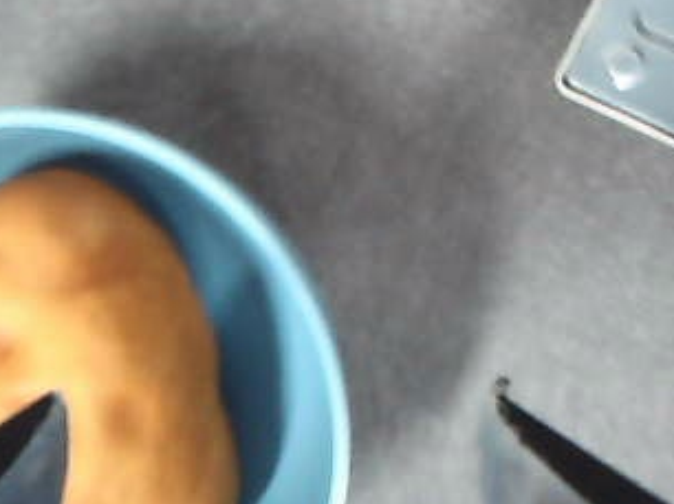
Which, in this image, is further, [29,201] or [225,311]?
[225,311]

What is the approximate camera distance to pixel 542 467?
9.6cm

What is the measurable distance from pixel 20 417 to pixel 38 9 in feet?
0.479

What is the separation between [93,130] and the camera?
173 mm

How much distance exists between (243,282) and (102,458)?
0.160ft

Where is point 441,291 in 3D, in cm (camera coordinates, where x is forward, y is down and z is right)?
(22.2, 0.9, 2.3)

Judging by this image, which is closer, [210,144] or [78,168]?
[78,168]

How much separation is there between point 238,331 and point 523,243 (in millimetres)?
64

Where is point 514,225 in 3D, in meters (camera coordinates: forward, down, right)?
(0.217, -0.006, 0.038)

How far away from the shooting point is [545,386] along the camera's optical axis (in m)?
0.221

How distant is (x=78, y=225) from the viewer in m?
0.181

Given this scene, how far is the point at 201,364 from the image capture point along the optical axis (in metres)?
0.187

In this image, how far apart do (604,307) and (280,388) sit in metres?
0.071

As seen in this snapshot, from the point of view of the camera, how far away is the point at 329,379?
17.4 cm

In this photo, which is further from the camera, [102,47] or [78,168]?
[102,47]

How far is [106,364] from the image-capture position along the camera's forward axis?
0.574 ft

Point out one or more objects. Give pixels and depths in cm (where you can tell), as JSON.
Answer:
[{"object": "potato", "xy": [71, 364], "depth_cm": 17.5}, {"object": "bowl", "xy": [300, 340]}]

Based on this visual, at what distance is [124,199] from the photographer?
0.625 ft
